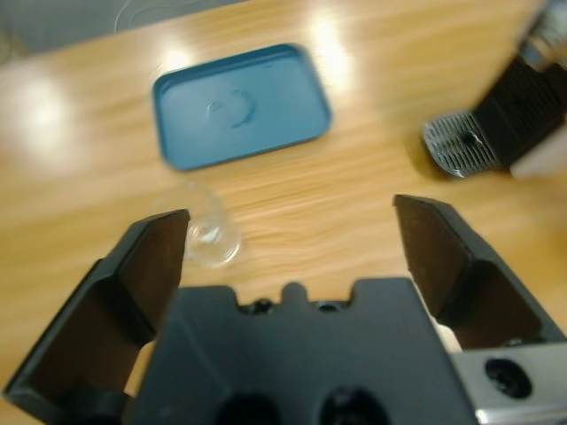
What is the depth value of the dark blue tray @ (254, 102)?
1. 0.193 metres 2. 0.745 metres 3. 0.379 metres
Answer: 3
